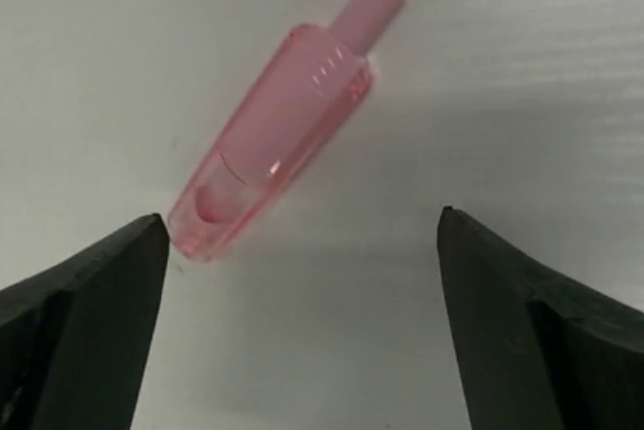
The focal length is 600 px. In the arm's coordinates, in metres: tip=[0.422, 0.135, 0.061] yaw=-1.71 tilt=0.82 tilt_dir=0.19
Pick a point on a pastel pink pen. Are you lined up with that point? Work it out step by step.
Pastel pink pen: at (291, 121)
Where the gripper would land if lowered straight down: (345, 198)
Offset right in the image ≈ -0.012 m
Offset up in the image ≈ 0.025 m
Image right, in the arm's axes = (cos(yaw), sin(yaw)) = (cos(-1.71), sin(-1.71)) = (-0.139, -0.990)
Image up, in the arm's axes = (-sin(yaw), cos(yaw)) = (0.990, -0.139)
Move = offset right × image right + offset up × image up = -0.012 × (-0.139, -0.990) + 0.025 × (0.990, -0.139) = (0.026, 0.008) m
New position = tip + move = (0.422, 0.135) + (0.026, 0.008) = (0.448, 0.143) m
Distance to move = √(0.026² + 0.008²) = 0.027 m
Lined up (within 0.02 m)? 0.027 ≥ 0.02, so no
